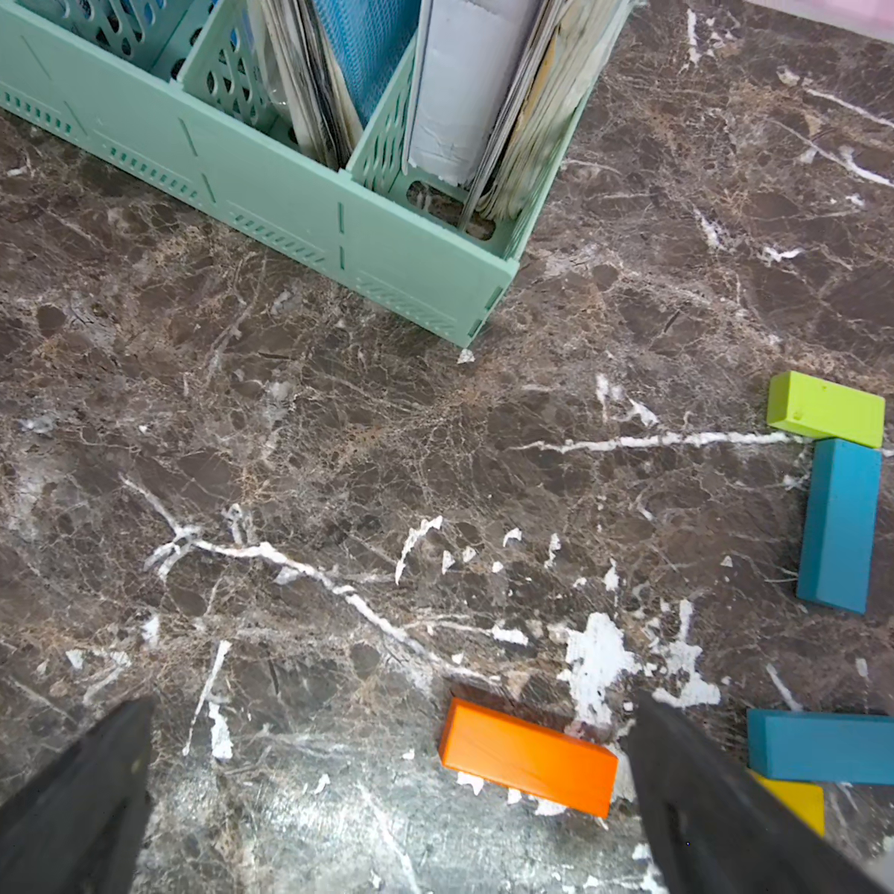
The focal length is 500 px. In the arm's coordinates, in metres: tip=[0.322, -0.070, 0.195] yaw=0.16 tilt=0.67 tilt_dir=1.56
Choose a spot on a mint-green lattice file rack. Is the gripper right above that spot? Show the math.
Mint-green lattice file rack: pixel (150, 91)
Spot straight below the gripper: (347, 612)
Error right in the image ~ -0.089 m
Error up in the image ~ 0.212 m
Image right, in the arm's axes = (cos(yaw), sin(yaw)) = (cos(0.16), sin(0.16)) = (0.987, 0.159)
Image up, in the arm's axes = (-sin(yaw), cos(yaw)) = (-0.159, 0.987)
Move = error right * image right + error up * image up = -0.089 * (0.987, 0.159) + 0.212 * (-0.159, 0.987) = (-0.122, 0.195) m
Target = tip + move = (0.322, -0.070) + (-0.122, 0.195) = (0.200, 0.125) m
Distance to move = sqrt((-0.122)**2 + 0.195**2) = 0.230 m
Lined up (within 0.02 m)? 0.230 >= 0.02, so no
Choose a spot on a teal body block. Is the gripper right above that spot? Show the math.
Teal body block: pixel (866, 749)
Spot straight below the gripper: (347, 612)
Error right in the image ~ 0.277 m
Error up in the image ~ -0.069 m
Image right, in the arm's axes = (cos(yaw), sin(yaw)) = (cos(0.16), sin(0.16)) = (0.987, 0.159)
Image up, in the arm's axes = (-sin(yaw), cos(yaw)) = (-0.159, 0.987)
Move = error right * image right + error up * image up = 0.277 * (0.987, 0.159) + (-0.069) * (-0.159, 0.987) = (0.284, -0.024) m
Target = tip + move = (0.322, -0.070) + (0.284, -0.024) = (0.606, -0.094) m
Distance to move = sqrt(0.284**2 + (-0.024)**2) = 0.285 m
Lined up (within 0.02 m)? 0.285 >= 0.02, so no
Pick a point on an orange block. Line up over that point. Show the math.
Orange block: pixel (503, 749)
Spot straight below the gripper: (347, 612)
Error right in the image ~ 0.081 m
Error up in the image ~ -0.064 m
Image right, in the arm's axes = (cos(yaw), sin(yaw)) = (cos(0.16), sin(0.16)) = (0.987, 0.159)
Image up, in the arm's axes = (-sin(yaw), cos(yaw)) = (-0.159, 0.987)
Move = error right * image right + error up * image up = 0.081 * (0.987, 0.159) + (-0.064) * (-0.159, 0.987) = (0.090, -0.050) m
Target = tip + move = (0.322, -0.070) + (0.090, -0.050) = (0.412, -0.120) m
Distance to move = sqrt(0.090**2 + (-0.050)**2) = 0.103 m
Lined up to begin with (within 0.02 m)? 0.103 >= 0.02, so no
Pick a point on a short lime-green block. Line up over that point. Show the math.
Short lime-green block: pixel (816, 407)
Spot straight below the gripper: (347, 612)
Error right in the image ~ 0.272 m
Error up in the image ~ 0.106 m
Image right, in the arm's axes = (cos(yaw), sin(yaw)) = (cos(0.16), sin(0.16)) = (0.987, 0.159)
Image up, in the arm's axes = (-sin(yaw), cos(yaw)) = (-0.159, 0.987)
Move = error right * image right + error up * image up = 0.272 * (0.987, 0.159) + 0.106 * (-0.159, 0.987) = (0.252, 0.148) m
Target = tip + move = (0.322, -0.070) + (0.252, 0.148) = (0.574, 0.078) m
Distance to move = sqrt(0.252**2 + 0.148**2) = 0.292 m
Lined up to begin with (within 0.02 m)? 0.292 >= 0.02, so no
